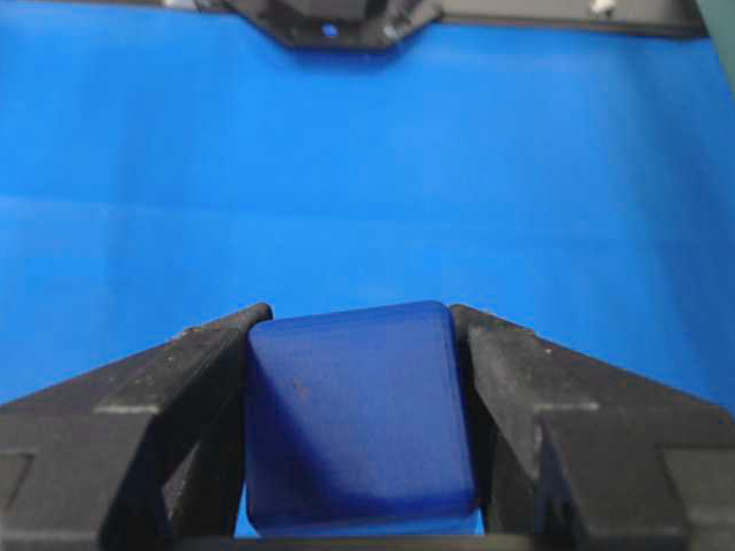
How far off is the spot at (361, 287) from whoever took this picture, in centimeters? Depth: 52.9cm.
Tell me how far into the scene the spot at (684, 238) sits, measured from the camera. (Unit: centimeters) 58.0cm.
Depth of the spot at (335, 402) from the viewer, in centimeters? Close to 11.8cm.
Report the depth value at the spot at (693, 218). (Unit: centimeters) Roughly 59.2cm.
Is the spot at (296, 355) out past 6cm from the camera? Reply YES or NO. YES
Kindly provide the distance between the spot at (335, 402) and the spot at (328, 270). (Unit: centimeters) 41.8cm or so.
